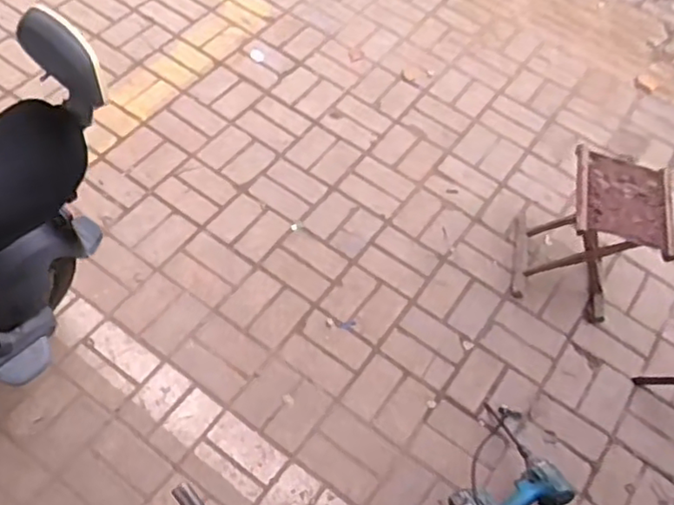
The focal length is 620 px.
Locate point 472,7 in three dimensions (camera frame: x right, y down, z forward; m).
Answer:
(0.431, -0.838, 2.557)

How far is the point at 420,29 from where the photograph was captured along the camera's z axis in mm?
2430

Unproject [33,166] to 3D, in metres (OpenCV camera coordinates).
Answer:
(-0.524, -0.154, 1.024)

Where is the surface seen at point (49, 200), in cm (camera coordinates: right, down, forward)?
(-51.0, -9.8, 105.0)

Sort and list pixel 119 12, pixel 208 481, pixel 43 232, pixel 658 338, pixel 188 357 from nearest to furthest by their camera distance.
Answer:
pixel 43 232
pixel 208 481
pixel 188 357
pixel 658 338
pixel 119 12

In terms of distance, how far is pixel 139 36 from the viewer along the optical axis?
6.965 ft

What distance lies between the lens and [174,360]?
149.1cm

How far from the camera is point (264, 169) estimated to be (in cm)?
194.7

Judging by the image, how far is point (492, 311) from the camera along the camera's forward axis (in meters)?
1.805

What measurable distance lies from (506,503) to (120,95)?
61.55 inches

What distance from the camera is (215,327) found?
1.585m

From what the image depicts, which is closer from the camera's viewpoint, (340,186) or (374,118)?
(340,186)

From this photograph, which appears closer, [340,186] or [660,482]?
[660,482]

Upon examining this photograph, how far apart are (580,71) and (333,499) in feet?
5.605

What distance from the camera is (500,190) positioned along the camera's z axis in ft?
6.855

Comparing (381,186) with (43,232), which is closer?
(43,232)

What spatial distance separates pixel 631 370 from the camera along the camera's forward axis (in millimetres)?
1825

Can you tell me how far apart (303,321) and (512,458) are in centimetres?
58.8

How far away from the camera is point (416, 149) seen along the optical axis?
2136 mm

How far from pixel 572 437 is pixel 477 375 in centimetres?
26.2

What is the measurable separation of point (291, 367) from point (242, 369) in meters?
0.126

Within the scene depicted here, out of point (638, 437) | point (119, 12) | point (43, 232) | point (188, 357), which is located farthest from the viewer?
point (119, 12)

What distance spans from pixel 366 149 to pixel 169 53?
0.721 metres
